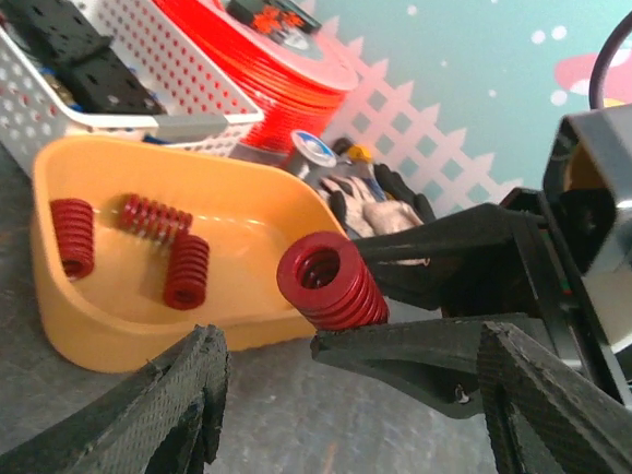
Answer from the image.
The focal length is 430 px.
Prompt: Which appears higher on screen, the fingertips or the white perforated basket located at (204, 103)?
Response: the white perforated basket located at (204, 103)

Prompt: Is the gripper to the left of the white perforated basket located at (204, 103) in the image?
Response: nope

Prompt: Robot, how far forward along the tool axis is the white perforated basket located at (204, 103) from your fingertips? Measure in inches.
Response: ~16.0 inches

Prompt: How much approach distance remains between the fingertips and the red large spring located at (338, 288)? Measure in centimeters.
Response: ~4.1 centimeters

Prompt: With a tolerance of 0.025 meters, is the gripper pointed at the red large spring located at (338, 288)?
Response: yep

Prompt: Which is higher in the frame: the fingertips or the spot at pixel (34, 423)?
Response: the fingertips

